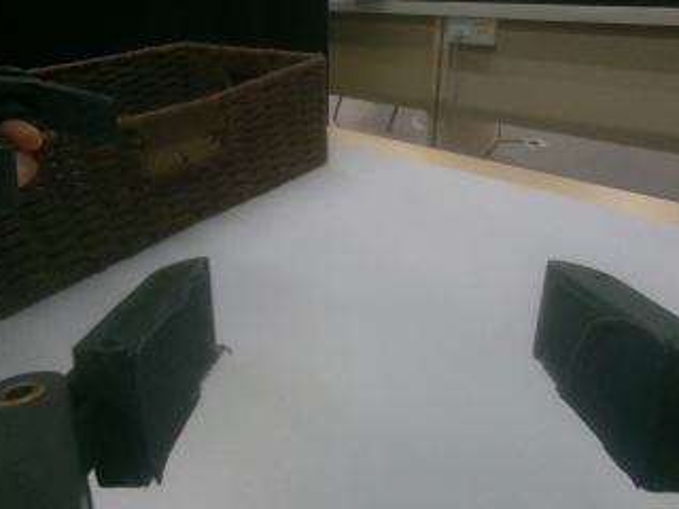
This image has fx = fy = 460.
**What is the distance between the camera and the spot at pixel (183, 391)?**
8.1 centimetres

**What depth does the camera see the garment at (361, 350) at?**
not in the image

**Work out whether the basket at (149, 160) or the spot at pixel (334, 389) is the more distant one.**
the basket at (149, 160)

